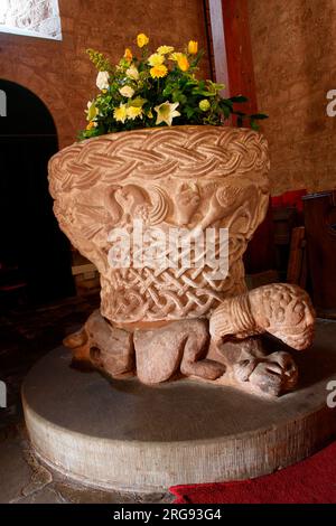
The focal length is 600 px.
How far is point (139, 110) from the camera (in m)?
2.034
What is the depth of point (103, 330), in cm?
219.3
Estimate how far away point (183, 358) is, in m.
1.990
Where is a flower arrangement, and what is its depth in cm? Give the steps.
Location: (157, 92)
Edges: (90, 101), (264, 116)
Apparent span = √((264 - 90)² + (116 - 101)²) = 175 px
Physical span ≈ 62.0 cm
Depth = focal length · physical span / apparent span = 600 · 62.0 / 175 = 212.6 cm
